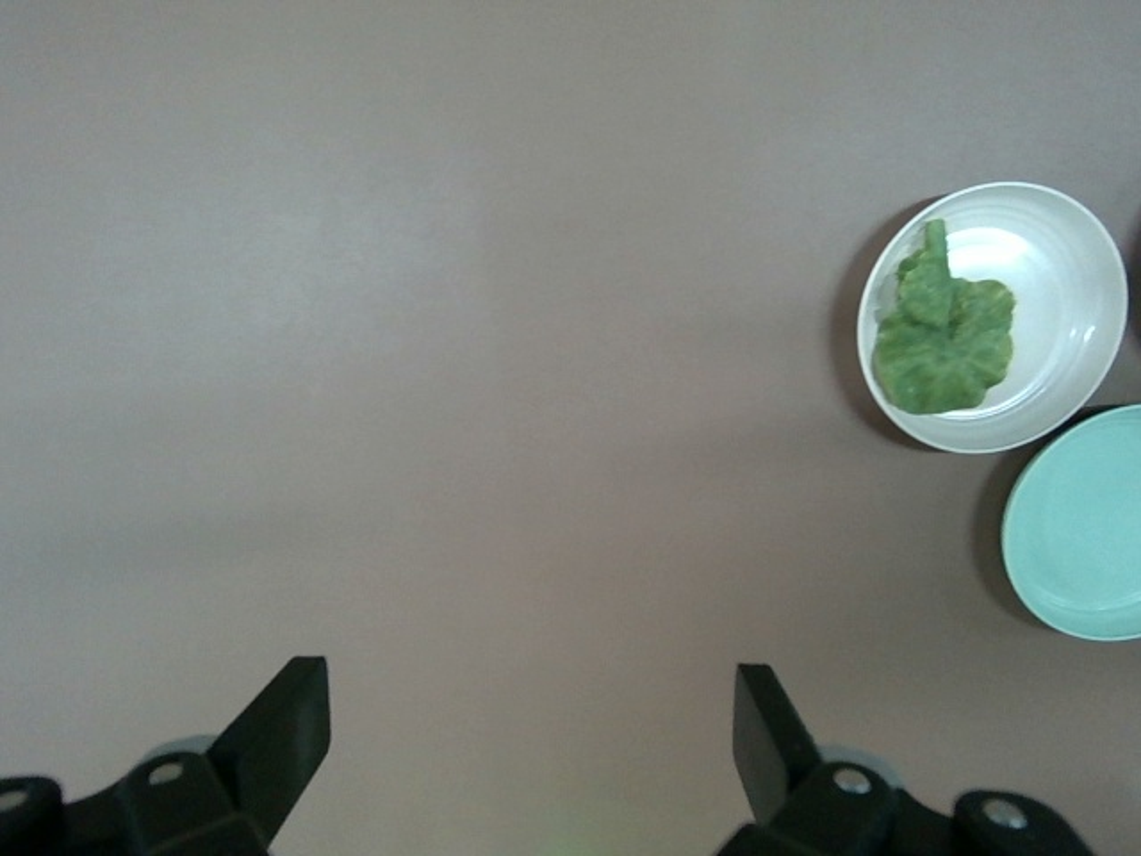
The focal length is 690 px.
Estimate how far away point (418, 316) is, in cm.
52.9
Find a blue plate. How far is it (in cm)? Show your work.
Position in the image: (1072, 525)
Edges: (1071, 430), (1071, 633)
Size in the image = 633 - 430 = 203 px
Physical size ≈ 17.1 cm
Distance = focal length · physical size / size in the image = 690 · 17.1 / 203 = 58.1 cm
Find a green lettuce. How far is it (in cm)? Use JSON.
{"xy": [945, 346], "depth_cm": 51.8}
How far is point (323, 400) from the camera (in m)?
0.54
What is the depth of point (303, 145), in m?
0.50
